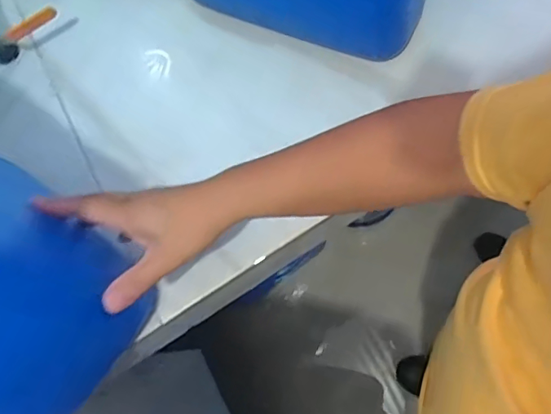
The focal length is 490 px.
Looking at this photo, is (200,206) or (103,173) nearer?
(200,206)

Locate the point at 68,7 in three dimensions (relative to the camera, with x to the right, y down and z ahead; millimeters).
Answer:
(-279, -277, 703)

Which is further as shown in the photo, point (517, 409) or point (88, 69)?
point (88, 69)

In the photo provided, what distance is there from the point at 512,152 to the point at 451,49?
1.039 ft

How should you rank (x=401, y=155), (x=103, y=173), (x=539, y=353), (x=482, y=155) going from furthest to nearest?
(x=103, y=173)
(x=401, y=155)
(x=482, y=155)
(x=539, y=353)

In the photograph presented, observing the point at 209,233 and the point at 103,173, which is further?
the point at 103,173

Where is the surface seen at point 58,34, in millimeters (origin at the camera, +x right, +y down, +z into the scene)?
(-287, -236, 696)

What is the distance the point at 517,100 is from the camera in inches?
12.62

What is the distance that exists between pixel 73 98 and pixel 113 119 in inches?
2.39

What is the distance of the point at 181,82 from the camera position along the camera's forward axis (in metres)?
0.66

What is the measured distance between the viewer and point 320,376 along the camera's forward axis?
4.786 ft

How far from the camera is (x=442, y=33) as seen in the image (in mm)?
587

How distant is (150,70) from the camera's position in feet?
2.20

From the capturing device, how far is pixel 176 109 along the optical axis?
663 mm

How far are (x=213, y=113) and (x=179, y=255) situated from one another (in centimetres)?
24.6

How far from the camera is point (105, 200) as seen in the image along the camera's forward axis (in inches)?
19.04

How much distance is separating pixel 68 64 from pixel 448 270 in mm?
1357

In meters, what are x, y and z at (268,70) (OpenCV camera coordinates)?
(-0.008, -0.178, 0.630)

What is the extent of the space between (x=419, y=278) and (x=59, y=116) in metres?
1.32

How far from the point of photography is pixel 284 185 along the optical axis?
45.2 centimetres

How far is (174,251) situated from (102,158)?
24.5 cm

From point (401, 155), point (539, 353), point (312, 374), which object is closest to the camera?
point (539, 353)

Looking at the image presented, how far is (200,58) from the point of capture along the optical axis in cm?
65.8
